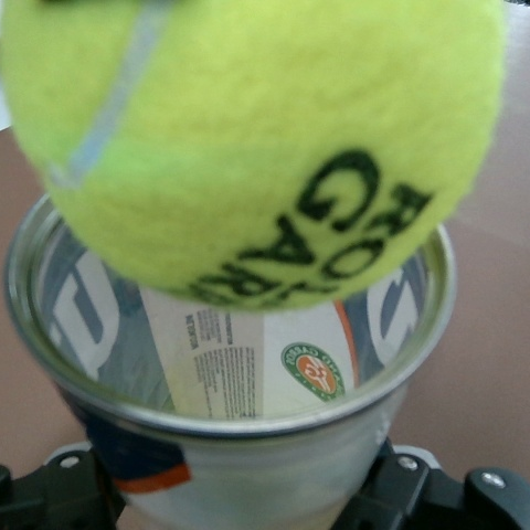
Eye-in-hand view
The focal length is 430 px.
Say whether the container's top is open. Yes, the container's top is open.
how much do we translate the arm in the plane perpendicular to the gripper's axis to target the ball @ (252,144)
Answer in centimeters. 1 cm to the right, then 9 cm up
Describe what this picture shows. A yellow-green tennis ball with black lettering is above the open top of a clear can with a metal rim, with black gripper parts near the bottom edge on a brownish surface.
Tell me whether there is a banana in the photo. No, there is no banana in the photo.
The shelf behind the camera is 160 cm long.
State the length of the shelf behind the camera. The shelf behind the camera is 160 cm long.
